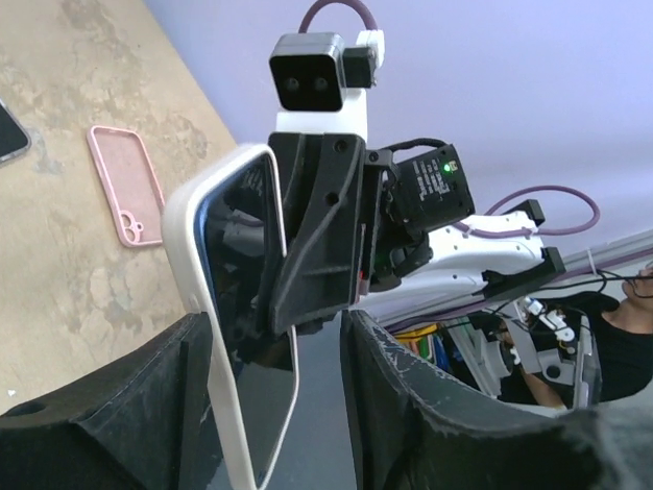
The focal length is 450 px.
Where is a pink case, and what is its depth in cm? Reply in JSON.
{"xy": [123, 164], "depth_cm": 54.7}
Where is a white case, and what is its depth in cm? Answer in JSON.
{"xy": [182, 205], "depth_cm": 13.6}
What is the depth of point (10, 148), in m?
0.42
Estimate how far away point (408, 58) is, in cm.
66.0
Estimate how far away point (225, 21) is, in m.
0.71
